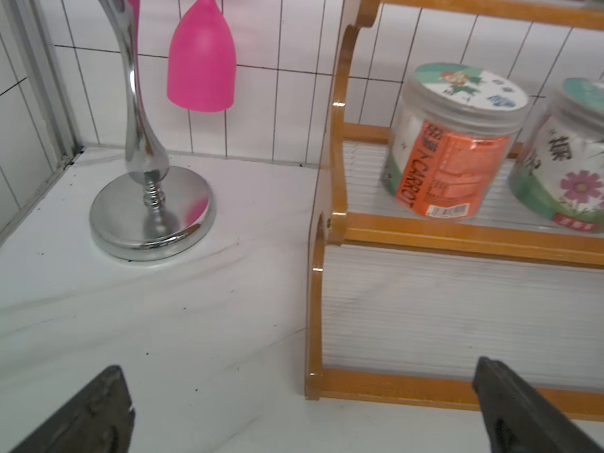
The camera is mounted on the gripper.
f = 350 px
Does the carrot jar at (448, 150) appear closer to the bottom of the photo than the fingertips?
no
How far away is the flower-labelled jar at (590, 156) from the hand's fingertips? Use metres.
0.248 metres
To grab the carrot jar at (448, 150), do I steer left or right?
right
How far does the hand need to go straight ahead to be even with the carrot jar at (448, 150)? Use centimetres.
14.9 centimetres
